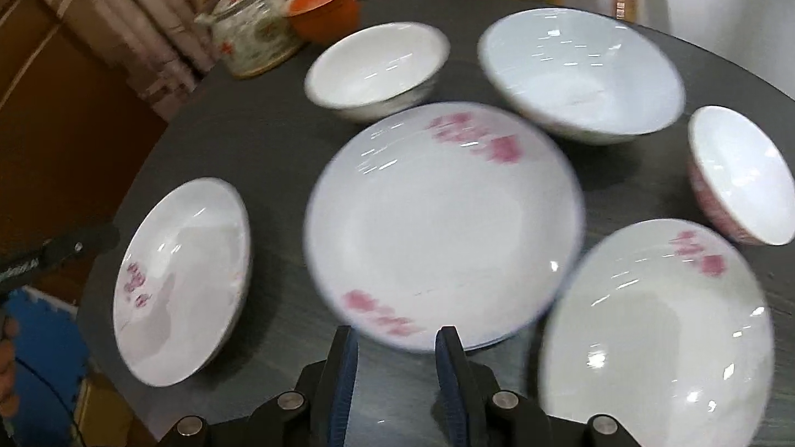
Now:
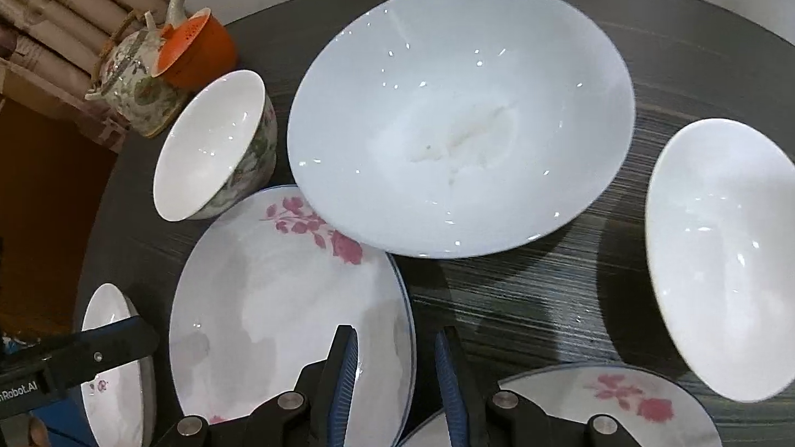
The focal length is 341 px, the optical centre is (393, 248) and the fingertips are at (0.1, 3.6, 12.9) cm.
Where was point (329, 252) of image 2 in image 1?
[483, 159]
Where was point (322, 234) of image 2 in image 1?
[481, 144]
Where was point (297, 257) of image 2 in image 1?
[450, 160]
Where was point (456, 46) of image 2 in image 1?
[574, 48]
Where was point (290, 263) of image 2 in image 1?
[443, 164]
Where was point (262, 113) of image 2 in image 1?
[441, 52]
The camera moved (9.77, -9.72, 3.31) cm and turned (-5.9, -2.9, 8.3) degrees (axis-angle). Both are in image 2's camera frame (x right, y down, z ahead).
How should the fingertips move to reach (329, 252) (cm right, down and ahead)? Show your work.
Same point in image 1: (483, 159)
Lens distortion: small
With the camera's turn undone = (483, 159) rotated by (5.9, 2.9, -8.3) degrees = (488, 105)
Shift in x = 488 - 329 = 159 px
Pixels from centre = 488 - 393 = 95 px
Depth = (focal length · move right - pixels from centre · move ahead) / shift = (341 · 9.77 - 95 · 3.31) / 159 = (3331.57 - 314.45) / 159 = 3017.12 / 159 = 19.0 cm
Right of the camera = (x - centre x) · depth / focal length = (329 - 393) · 19.0 / 341 = -3.6 cm
Down from the camera = (y - centre y) · depth / focal length = (252 - 248) · 19.0 / 341 = 0.2 cm
From the fingertips = (right, down, depth) - fingertips = (-3.6, 0.2, 19.0) - (0.1, 3.6, 12.9) = (-3.7, -3.4, 6.1) cm
Would closing now pinch that exact spot? no
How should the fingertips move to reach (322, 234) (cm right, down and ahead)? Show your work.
Same point in image 1: (481, 144)
Lens distortion: small
With the camera's turn undone = (481, 144) rotated by (5.9, 2.9, -8.3) degrees = (484, 89)
Shift in x = 484 - 322 = 162 px
Pixels from centre = 484 - 393 = 91 px
Depth = (focal length · move right - pixels from centre · move ahead) / shift = (341 · 9.77 - 91 · 3.31) / 162 = (3331.57 - 301.21) / 162 = 3030.36 / 162 = 18.7 cm
Right of the camera = (x - centre x) · depth / focal length = (322 - 393) · 18.7 / 341 = -3.9 cm
Down from the camera = (y - centre y) · depth / focal length = (234 - 248) · 18.7 / 341 = -0.8 cm
From the fingertips = (right, down, depth) - fingertips = (-3.9, -0.8, 18.7) - (0.1, 3.6, 12.9) = (-4.0, -4.4, 5.8) cm
Would closing now pinch that exact spot? no
